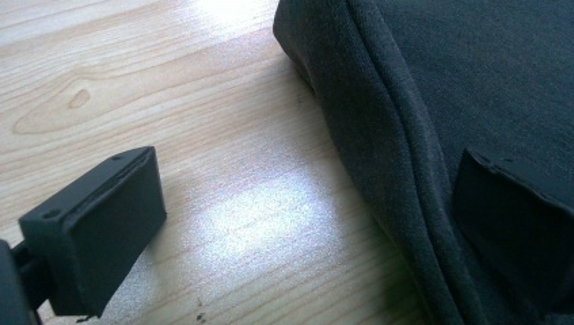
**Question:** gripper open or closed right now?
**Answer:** Open, fingers wide apart

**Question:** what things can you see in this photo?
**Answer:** A dark grey folded cloth, a pale wood-grain surface and two black gripper fingers.

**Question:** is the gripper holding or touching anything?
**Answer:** The right finger looks to be against the dark cloth, but nothing is gripped between the fingers.

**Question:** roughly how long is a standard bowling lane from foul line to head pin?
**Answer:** It's 60 feet, or about 18.3 metres.

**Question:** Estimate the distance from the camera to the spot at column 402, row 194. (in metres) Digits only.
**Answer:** 0.068

